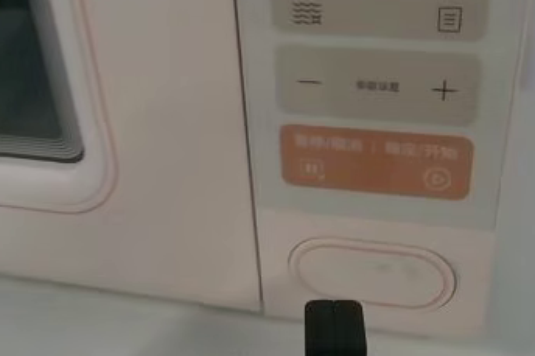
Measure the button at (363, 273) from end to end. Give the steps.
Actual size ~ 5.7 cm
Endpoints: (291, 266), (455, 282)
Size in the image = sqrt((455 - 291)**2 + (282 - 266)**2) = 165 px
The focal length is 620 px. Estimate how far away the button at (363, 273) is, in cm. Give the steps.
Depth = focal length * actual size / size in the image = 620 * 5.7 / 165 = 21.4 cm
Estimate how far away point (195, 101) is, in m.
0.19
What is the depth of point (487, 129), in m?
0.17
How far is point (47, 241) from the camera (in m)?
0.24
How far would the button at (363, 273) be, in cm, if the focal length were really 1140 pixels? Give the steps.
Depth = focal length * actual size / size in the image = 1140 * 5.7 / 165 = 39.4 cm
